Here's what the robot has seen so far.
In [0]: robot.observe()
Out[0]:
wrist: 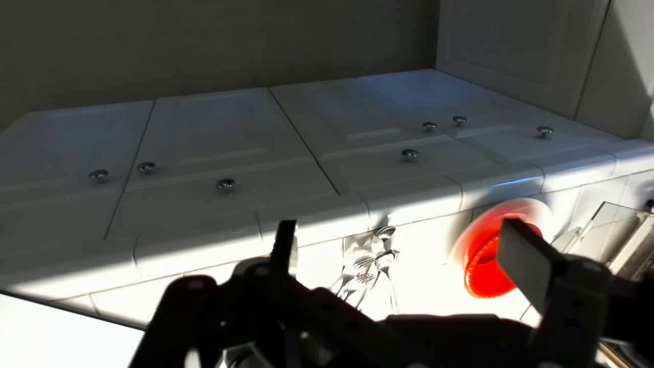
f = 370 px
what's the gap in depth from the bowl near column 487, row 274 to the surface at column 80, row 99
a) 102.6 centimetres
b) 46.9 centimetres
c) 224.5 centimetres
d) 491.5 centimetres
b
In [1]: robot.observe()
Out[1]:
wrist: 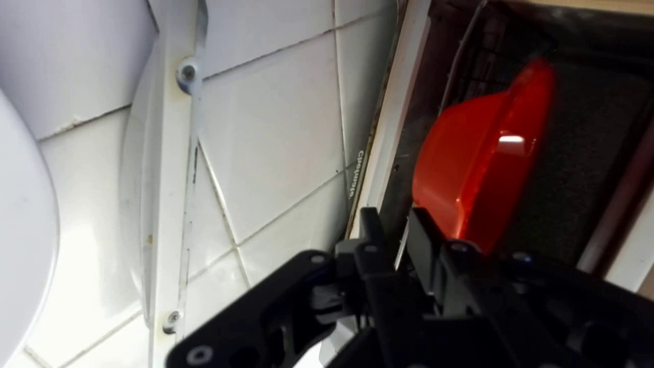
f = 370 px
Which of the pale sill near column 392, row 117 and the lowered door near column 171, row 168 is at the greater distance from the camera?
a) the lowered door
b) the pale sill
b
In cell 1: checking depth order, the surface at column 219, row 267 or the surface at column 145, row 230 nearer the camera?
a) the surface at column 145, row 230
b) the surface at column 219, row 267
a
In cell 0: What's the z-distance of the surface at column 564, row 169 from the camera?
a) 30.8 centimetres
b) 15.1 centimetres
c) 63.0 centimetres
c
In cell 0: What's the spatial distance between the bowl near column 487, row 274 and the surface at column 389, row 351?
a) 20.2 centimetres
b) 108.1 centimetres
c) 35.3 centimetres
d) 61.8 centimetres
d
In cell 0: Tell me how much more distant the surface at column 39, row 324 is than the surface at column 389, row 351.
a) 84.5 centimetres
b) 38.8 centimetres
b
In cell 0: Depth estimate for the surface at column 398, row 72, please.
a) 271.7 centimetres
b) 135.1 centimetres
b
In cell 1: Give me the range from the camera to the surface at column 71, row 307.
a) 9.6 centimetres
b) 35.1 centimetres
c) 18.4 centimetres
c
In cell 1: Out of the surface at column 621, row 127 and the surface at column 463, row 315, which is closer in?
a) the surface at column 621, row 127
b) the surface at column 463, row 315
b
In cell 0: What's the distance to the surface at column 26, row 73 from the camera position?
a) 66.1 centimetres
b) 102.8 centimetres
b
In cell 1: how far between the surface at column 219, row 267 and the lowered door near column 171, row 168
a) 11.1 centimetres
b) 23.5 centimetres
a
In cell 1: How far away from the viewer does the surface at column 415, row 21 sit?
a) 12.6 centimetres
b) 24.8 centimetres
b
